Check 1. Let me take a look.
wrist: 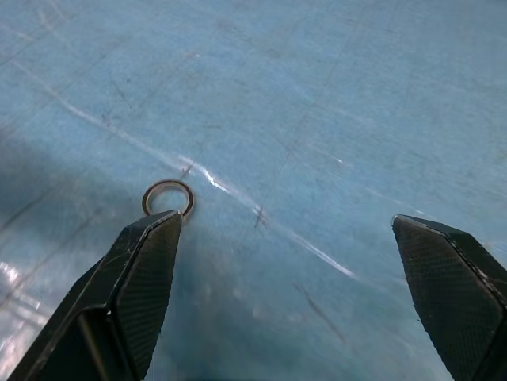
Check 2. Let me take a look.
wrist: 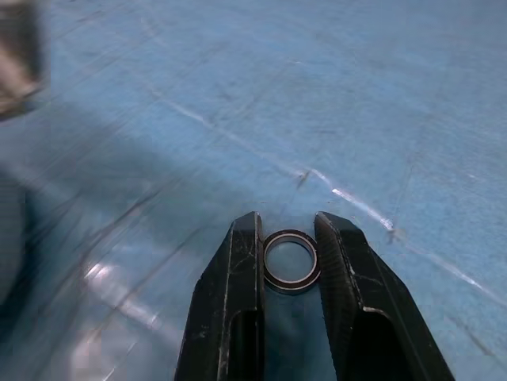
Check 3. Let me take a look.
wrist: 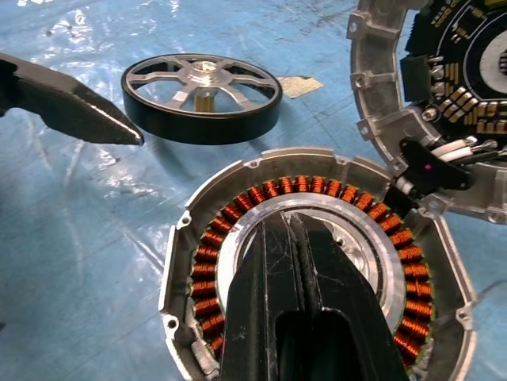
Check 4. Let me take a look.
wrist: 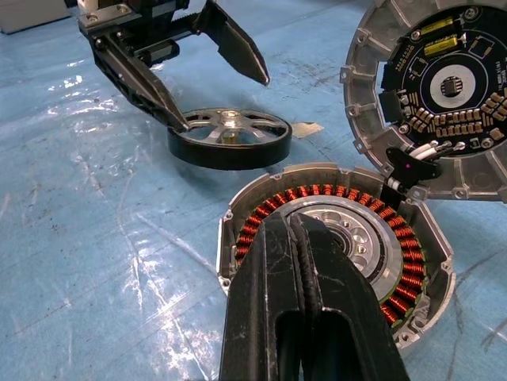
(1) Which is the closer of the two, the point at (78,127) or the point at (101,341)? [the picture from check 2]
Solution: the point at (101,341)
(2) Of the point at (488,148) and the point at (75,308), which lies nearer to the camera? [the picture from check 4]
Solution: the point at (488,148)
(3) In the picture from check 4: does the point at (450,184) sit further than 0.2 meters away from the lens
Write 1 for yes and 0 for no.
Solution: 0
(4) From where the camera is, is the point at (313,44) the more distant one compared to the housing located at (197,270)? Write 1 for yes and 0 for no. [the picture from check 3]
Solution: 1
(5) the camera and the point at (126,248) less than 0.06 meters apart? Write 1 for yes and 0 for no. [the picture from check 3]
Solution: 0
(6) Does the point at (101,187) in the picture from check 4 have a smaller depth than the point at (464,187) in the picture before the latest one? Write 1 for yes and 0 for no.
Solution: 0
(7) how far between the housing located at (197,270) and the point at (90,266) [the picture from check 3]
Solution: 0.061 meters
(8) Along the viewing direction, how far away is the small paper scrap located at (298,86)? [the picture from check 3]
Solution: 0.201 meters
